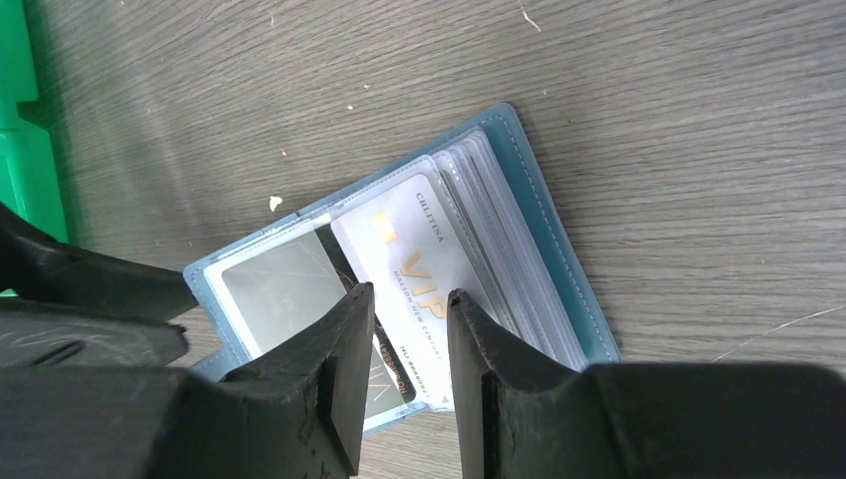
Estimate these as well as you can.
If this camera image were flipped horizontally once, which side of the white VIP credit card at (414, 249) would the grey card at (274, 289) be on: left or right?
right
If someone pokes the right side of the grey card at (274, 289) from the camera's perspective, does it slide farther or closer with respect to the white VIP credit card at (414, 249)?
farther
